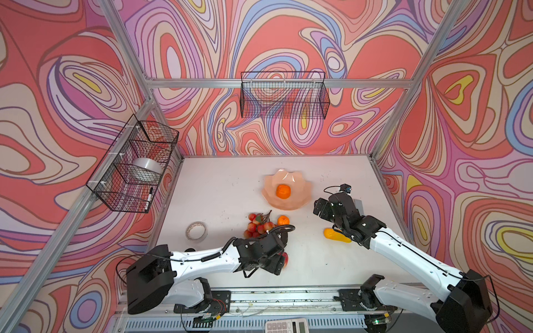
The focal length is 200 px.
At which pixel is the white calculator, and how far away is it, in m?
(284, 323), 0.687 m
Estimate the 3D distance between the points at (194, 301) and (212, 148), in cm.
84.1
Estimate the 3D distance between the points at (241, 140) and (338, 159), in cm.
60.4
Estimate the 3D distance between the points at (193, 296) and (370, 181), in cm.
99.9
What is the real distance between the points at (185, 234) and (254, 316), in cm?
43.4
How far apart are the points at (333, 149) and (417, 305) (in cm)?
90.5
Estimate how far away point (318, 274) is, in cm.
81.8
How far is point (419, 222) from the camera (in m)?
0.907
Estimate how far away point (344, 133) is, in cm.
117.8
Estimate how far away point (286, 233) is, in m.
0.899
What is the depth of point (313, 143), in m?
1.227
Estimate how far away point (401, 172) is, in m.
1.019
